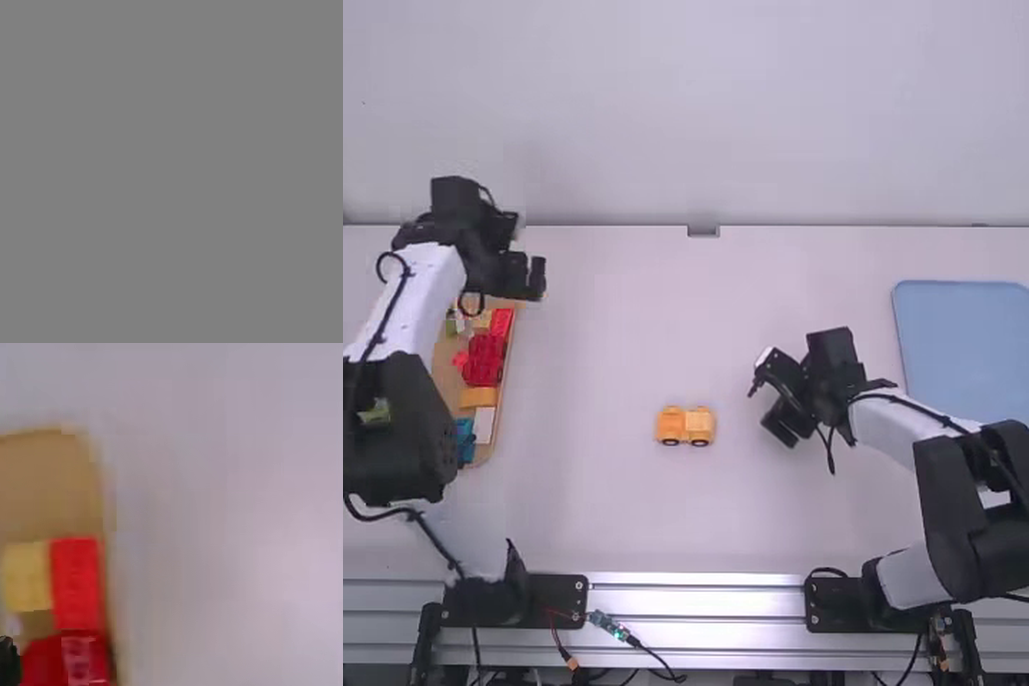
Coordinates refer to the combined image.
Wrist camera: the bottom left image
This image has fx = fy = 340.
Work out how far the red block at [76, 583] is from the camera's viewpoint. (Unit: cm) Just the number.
23.3
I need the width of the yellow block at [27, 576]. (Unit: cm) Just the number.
3.3
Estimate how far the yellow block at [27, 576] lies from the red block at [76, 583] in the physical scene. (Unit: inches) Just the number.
1.3
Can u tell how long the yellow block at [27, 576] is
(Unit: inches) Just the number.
1.9
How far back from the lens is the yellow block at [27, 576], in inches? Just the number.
9.0
